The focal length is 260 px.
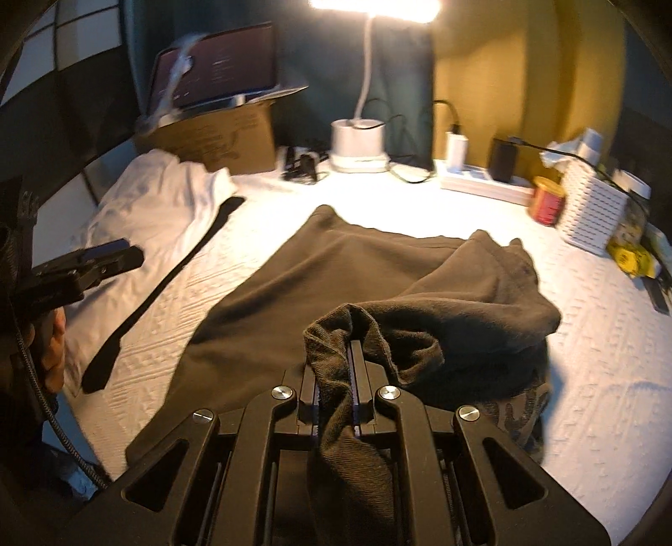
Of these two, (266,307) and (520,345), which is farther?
(266,307)

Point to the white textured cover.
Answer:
[588,357]

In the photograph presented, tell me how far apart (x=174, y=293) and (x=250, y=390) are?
152 millimetres

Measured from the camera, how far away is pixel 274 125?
1.553ft

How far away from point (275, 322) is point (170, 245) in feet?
0.603

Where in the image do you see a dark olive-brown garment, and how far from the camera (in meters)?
(336,273), 0.221 meters

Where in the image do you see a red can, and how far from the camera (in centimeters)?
(546,201), 28.0 centimeters

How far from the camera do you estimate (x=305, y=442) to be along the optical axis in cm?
6.0

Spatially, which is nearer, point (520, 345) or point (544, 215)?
point (520, 345)

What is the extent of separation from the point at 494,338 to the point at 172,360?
0.239 meters

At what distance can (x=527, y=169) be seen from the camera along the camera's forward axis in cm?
34.5

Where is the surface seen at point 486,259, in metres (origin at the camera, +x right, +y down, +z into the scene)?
(0.103, -0.010, 0.151)

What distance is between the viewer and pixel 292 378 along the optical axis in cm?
8.6

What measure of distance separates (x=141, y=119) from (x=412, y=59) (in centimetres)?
46.4

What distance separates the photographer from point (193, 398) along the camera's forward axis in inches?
5.90

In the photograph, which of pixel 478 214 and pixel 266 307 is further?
pixel 478 214

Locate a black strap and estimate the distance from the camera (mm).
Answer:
[158, 288], 244 mm

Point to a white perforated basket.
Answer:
(592,209)

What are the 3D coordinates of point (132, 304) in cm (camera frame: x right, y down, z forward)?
(-21.3, 3.2, 21.5)

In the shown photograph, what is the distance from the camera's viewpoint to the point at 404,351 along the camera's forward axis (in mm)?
112

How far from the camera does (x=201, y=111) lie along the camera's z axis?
320mm

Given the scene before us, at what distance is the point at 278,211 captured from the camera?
0.334 metres
